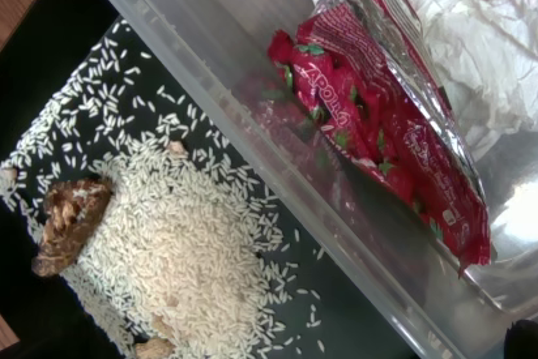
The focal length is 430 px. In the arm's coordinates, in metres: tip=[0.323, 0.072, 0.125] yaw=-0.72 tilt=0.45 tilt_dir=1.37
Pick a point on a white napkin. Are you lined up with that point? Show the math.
White napkin: at (521, 18)
Spot straight below the gripper: (359, 236)
Gap right in the picture: about 0.064 m
Gap up in the picture: about 0.095 m
Picture right, in the arm's axes = (cos(yaw), sin(yaw)) = (cos(-0.72), sin(-0.72)) = (0.752, -0.659)
Picture up, in the arm's axes = (-sin(yaw), cos(yaw)) = (0.659, 0.752)
Move = gap right * picture right + gap up * picture up = 0.064 * (0.752, -0.659) + 0.095 * (0.659, 0.752) = (0.111, 0.029) m
Goal = tip + move = (0.323, 0.072) + (0.111, 0.029) = (0.434, 0.101) m
Length of the move = sqrt(0.111^2 + 0.029^2) = 0.115 m
Lined up (within 0.02 m)? 0.115 >= 0.02, so no
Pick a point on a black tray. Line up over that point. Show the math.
Black tray: at (69, 18)
Spot straight below the gripper: (359, 236)
Gap right in the picture: about -0.156 m
Gap up in the picture: about 0.114 m
Picture right, in the arm's axes = (cos(yaw), sin(yaw)) = (cos(-0.72), sin(-0.72)) = (0.752, -0.659)
Picture up, in the arm's axes = (-sin(yaw), cos(yaw)) = (0.659, 0.752)
Move = gap right * picture right + gap up * picture up = -0.156 * (0.752, -0.659) + 0.114 * (0.659, 0.752) = (-0.042, 0.189) m
Goal = tip + move = (0.323, 0.072) + (-0.042, 0.189) = (0.281, 0.261) m
Length of the move = sqrt((-0.042)^2 + 0.189^2) = 0.194 m
Lined up before the move (within 0.02 m)? 0.194 >= 0.02, so no
